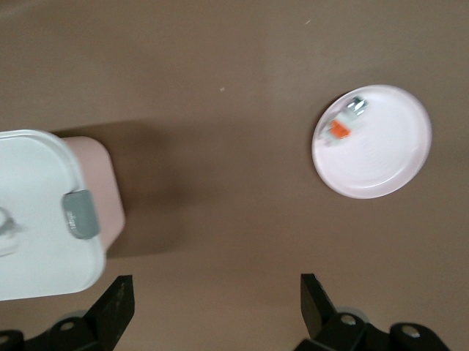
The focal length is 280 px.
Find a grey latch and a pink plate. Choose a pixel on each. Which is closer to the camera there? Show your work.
Grey latch: pixel (79, 214), depth ≈ 36.9 cm
Pink plate: pixel (381, 153), depth ≈ 47.8 cm
Compare the depths: 36.9 < 47.8
Answer: grey latch
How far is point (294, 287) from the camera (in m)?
0.553
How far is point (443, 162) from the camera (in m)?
0.477
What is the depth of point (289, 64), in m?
0.454
